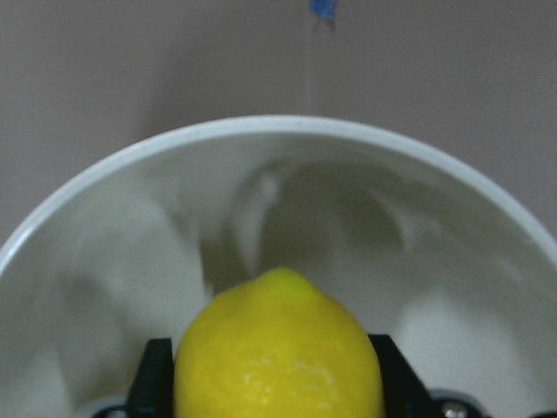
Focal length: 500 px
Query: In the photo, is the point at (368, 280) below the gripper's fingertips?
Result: No.
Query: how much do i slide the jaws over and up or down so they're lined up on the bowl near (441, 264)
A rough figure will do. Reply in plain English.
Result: Slide 6 centimetres to the right and 3 centimetres up.
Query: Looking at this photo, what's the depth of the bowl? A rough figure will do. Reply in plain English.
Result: 18 centimetres or so.
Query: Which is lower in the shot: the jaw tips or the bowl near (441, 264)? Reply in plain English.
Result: In the shot, the jaw tips appear lower than the bowl near (441, 264).
